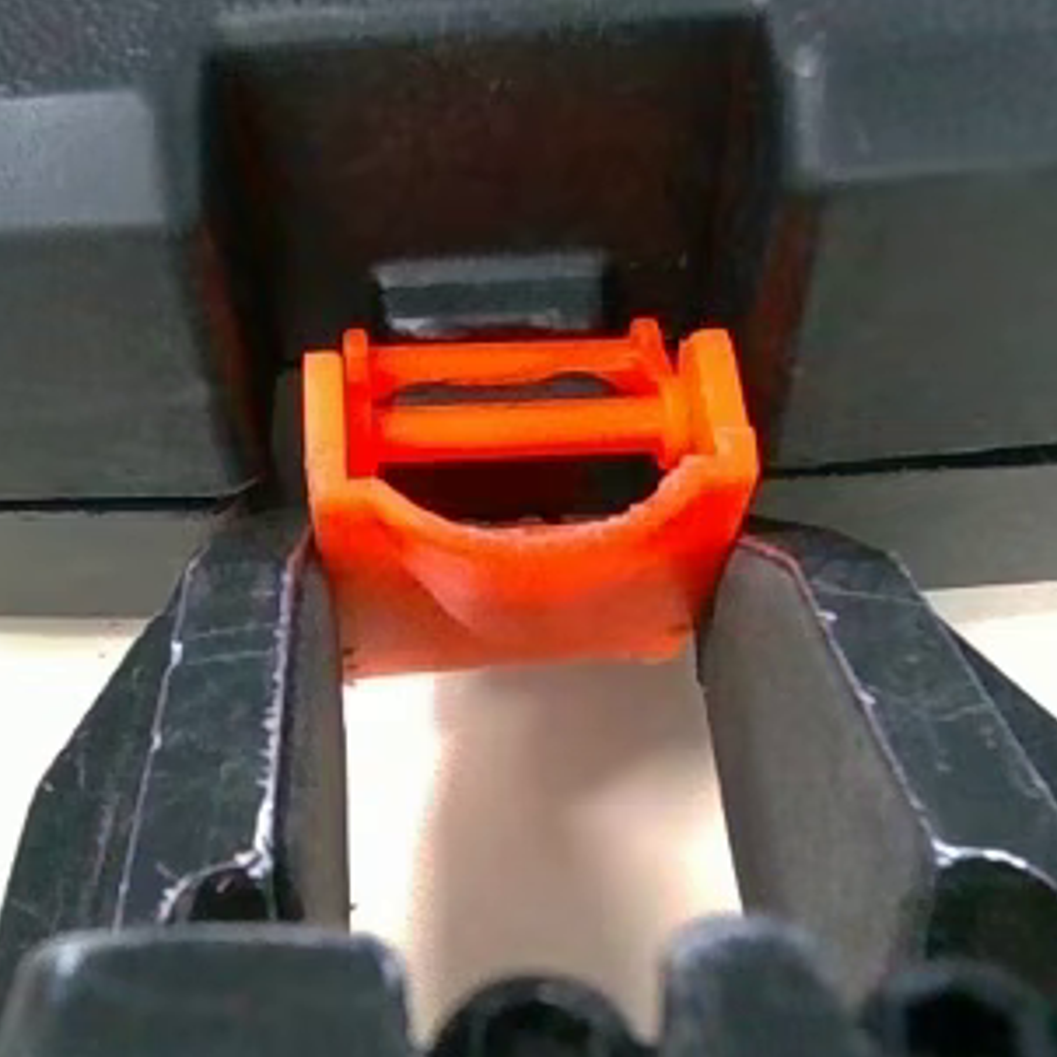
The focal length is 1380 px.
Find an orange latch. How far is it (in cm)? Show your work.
Position in the image: (439, 593)
Edge pixels: (311, 506), (755, 485)
Apparent size = sqrt((755 - 311)^2 + (506 - 485)^2) = 444 px
Real size ≈ 2.8 cm
Distance from the camera = focal length * real size / apparent size = 1380 * 2.8 / 444 = 8.7 cm
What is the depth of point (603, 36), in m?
0.080
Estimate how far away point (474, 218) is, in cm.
9.0
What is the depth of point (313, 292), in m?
0.095
